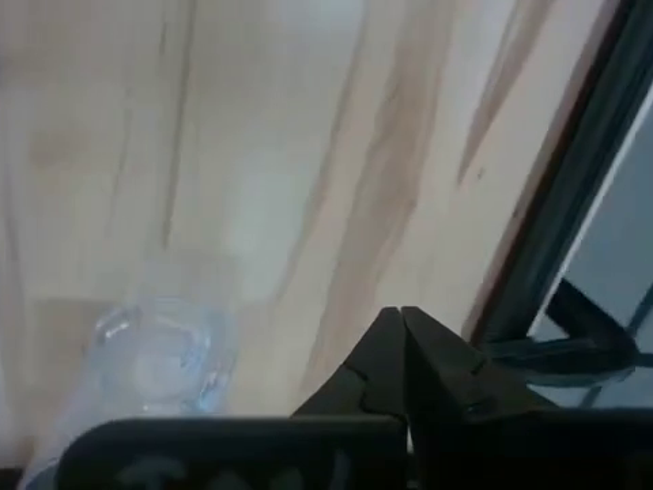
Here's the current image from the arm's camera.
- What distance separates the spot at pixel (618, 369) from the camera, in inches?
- 9.2 in
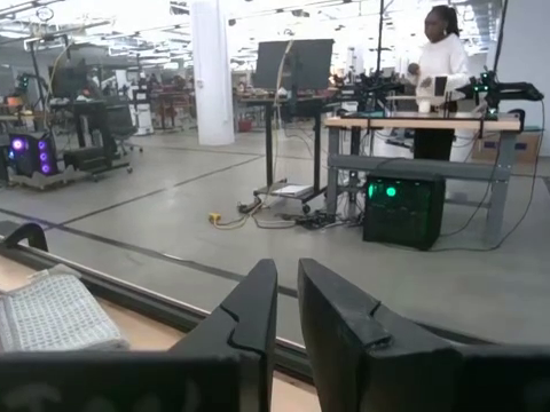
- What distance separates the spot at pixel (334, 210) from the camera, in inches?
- 124.0 in
